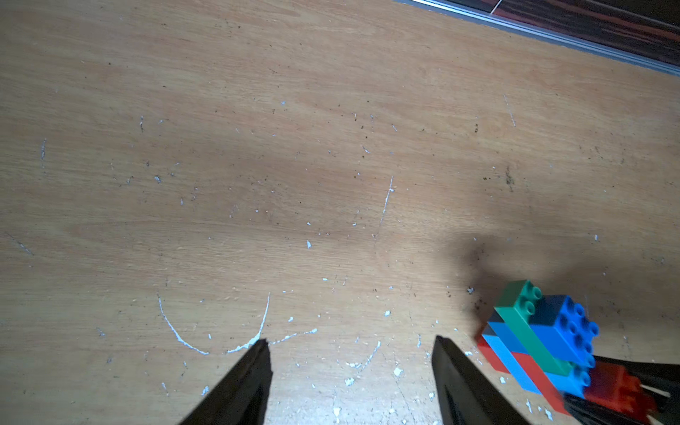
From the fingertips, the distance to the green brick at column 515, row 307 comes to 0.16 meters.
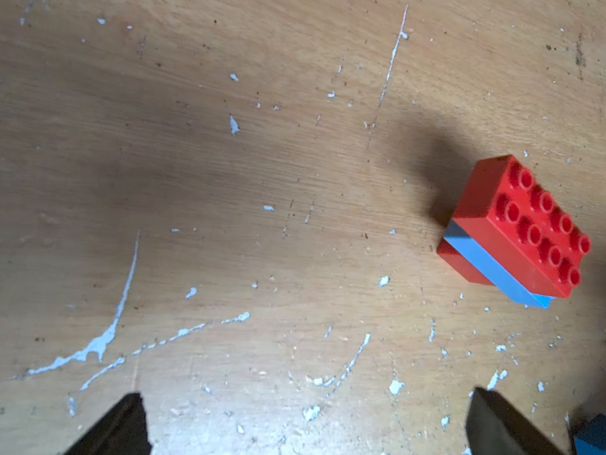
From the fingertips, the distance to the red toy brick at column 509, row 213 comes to 0.12 meters.
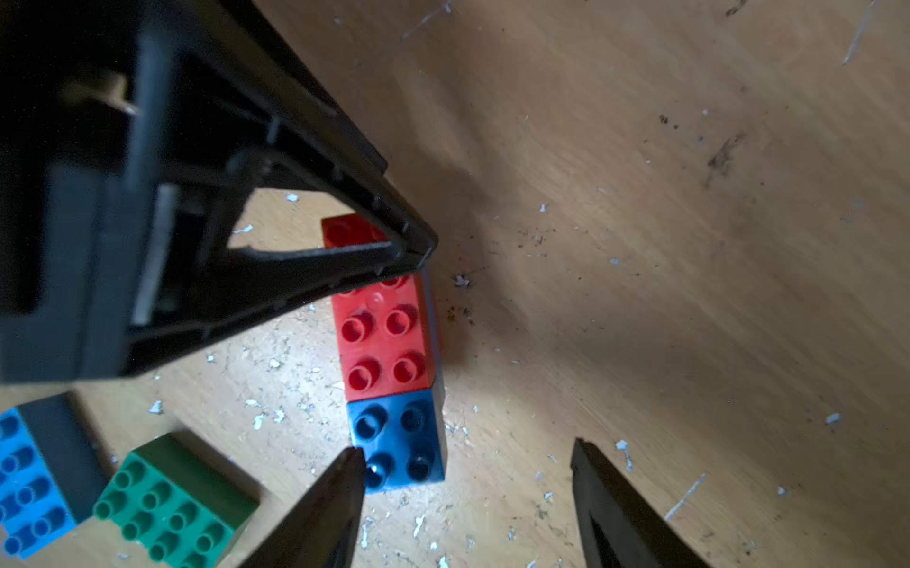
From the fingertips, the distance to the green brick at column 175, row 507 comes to 0.16 meters.
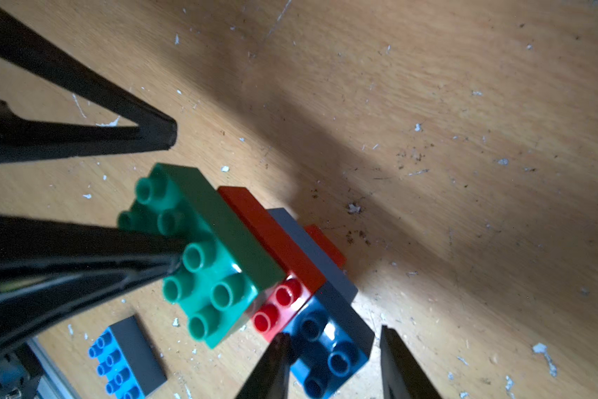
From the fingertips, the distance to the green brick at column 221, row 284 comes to 0.05 meters.
